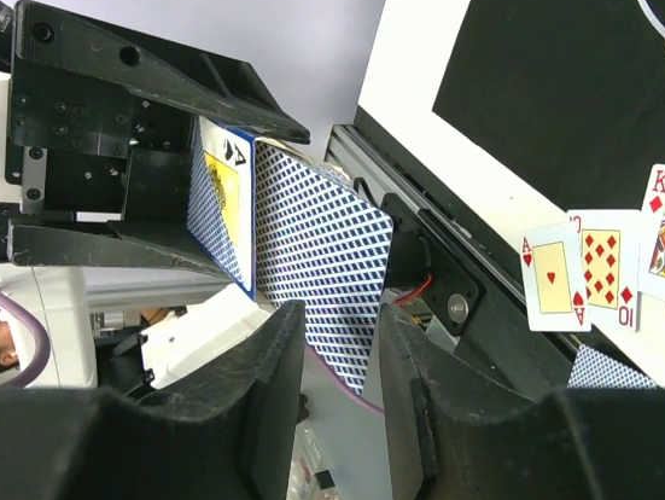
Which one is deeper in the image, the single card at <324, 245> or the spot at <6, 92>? The spot at <6, 92>
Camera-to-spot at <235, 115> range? 7.7 in
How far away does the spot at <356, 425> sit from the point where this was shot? 28.2 in
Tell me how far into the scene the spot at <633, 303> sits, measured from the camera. 12.9 in
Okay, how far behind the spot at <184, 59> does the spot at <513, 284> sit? 8.7 in
